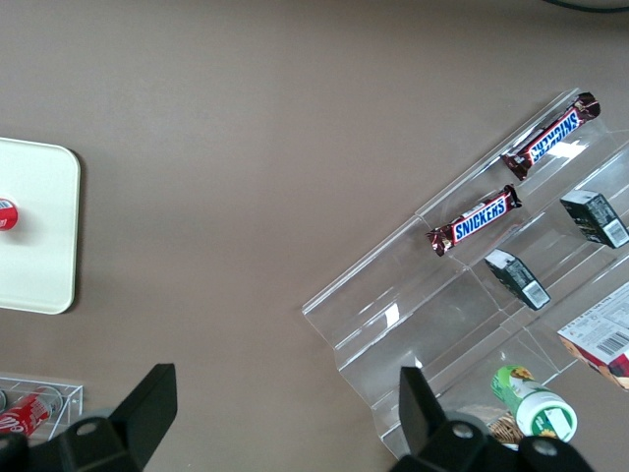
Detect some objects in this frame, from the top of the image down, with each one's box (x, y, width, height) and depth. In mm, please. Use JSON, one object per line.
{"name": "clear plastic bin", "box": [303, 89, 326, 368], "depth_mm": 600}
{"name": "chocolate bar", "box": [427, 185, 95, 71], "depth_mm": 531}
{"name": "small black box", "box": [485, 249, 65, 62], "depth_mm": 466}

